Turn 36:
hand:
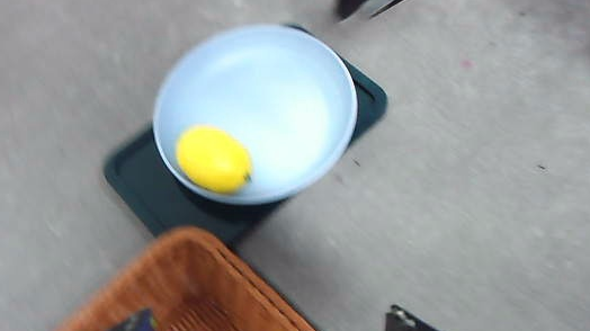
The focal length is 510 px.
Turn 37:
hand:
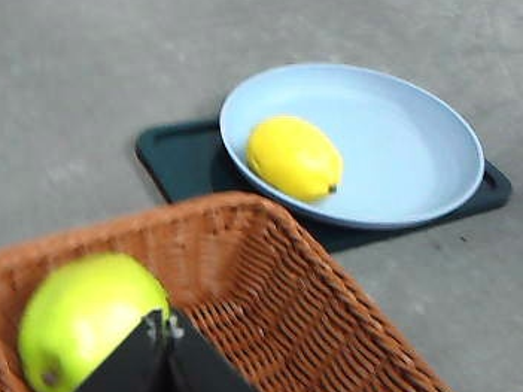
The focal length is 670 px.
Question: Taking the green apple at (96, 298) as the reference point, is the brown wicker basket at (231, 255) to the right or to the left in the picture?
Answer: right

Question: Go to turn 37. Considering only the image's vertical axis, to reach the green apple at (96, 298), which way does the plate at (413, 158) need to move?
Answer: down

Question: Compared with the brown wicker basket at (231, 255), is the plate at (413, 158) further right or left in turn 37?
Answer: right

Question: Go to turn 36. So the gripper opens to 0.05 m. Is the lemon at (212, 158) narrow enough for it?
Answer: no

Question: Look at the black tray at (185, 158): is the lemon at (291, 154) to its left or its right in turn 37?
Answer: right

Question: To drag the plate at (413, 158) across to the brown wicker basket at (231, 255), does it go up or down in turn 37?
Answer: down

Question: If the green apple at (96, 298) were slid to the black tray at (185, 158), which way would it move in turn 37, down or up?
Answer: up

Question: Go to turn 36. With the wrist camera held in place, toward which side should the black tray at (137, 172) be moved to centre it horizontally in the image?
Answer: right

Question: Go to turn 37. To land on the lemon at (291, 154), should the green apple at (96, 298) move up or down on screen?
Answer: up

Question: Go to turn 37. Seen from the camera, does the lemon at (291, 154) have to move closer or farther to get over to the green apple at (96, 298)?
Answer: closer

